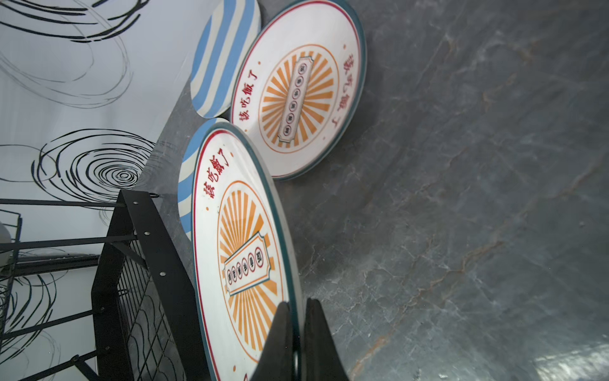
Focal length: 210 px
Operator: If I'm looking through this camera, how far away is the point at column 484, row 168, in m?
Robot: about 0.154 m
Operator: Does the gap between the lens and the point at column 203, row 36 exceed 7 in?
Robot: yep
